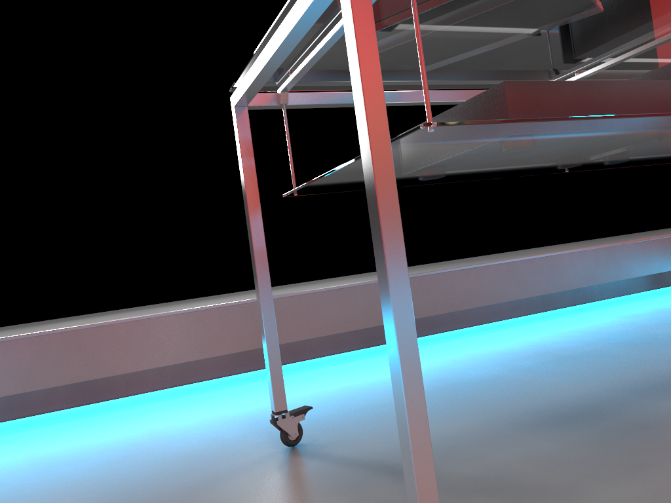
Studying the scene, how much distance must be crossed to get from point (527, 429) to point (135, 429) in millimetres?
907

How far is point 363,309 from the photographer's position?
1.93 metres

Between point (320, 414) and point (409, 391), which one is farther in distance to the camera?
point (320, 414)

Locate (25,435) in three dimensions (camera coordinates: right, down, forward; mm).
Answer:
(-790, 470, 1480)

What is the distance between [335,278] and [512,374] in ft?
4.24

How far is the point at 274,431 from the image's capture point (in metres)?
1.22

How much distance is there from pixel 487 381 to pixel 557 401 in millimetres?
247

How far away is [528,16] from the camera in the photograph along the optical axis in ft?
3.03

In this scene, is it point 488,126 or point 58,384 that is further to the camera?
point 58,384

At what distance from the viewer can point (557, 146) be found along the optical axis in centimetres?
93

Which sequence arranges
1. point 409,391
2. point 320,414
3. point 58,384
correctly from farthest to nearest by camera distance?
point 58,384
point 320,414
point 409,391

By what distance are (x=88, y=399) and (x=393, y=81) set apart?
133 centimetres

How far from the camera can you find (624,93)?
0.95 metres

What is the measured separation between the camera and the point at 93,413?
1.64 metres

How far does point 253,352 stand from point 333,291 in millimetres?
358

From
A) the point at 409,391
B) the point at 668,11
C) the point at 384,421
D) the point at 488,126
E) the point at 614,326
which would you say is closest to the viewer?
the point at 409,391

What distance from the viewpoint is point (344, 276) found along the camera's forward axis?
8.97ft

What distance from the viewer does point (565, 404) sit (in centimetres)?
114

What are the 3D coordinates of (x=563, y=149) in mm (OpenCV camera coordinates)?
(382, -171, 975)

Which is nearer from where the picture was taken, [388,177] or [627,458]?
[388,177]

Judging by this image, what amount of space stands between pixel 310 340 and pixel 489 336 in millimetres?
626

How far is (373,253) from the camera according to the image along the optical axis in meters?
2.84

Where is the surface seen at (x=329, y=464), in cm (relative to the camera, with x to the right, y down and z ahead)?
(-1, 36, 99)
